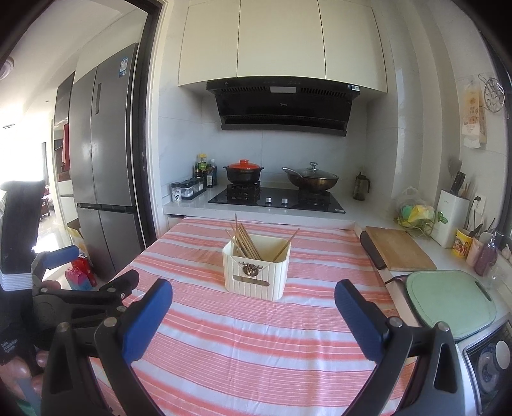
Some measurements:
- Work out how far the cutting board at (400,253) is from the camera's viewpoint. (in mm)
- 536 mm
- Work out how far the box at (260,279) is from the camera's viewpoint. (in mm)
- 466 mm
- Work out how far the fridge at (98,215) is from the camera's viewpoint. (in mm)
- 1121 mm
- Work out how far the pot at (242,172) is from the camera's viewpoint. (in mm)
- 1127 mm
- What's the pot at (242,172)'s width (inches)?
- 7.9 in
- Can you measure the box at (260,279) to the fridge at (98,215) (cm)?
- 133.5 cm
